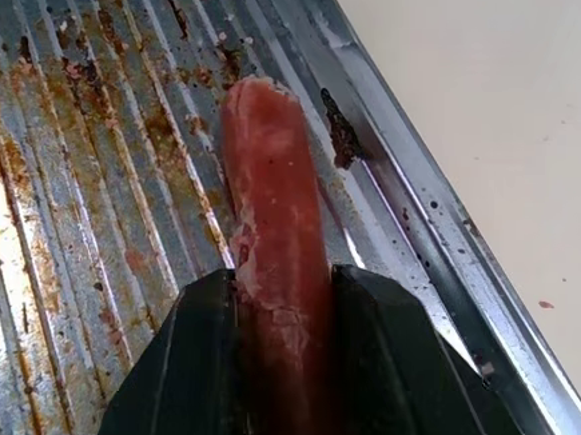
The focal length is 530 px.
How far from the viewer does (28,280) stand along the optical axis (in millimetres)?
108

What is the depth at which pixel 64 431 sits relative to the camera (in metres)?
0.10

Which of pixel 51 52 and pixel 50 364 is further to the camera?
pixel 51 52

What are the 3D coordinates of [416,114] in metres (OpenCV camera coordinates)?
(0.033, -0.027, 0.142)

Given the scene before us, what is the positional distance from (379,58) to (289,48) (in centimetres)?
2.7

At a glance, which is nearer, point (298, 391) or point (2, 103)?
point (298, 391)

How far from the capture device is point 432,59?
0.15 metres

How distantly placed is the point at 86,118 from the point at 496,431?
108mm

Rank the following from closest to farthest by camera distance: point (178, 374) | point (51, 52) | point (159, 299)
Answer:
point (178, 374) < point (159, 299) < point (51, 52)

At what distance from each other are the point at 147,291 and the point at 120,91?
5.2 cm

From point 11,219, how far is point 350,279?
76 millimetres

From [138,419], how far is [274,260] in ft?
0.12

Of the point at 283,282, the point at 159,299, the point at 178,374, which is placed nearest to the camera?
the point at 178,374

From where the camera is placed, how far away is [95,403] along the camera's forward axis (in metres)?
0.10

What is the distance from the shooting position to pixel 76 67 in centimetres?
13.1

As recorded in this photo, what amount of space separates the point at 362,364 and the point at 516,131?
9.3 cm

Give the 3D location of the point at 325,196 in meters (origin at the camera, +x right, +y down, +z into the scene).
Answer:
(0.008, -0.005, 0.124)

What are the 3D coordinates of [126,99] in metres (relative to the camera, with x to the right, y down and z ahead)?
(-0.040, -0.029, 0.128)

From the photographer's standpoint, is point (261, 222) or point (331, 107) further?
point (331, 107)

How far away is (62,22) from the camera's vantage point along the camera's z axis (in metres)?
0.14

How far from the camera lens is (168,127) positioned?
0.13m

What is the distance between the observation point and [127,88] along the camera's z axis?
130mm

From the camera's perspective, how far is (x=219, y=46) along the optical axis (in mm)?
138
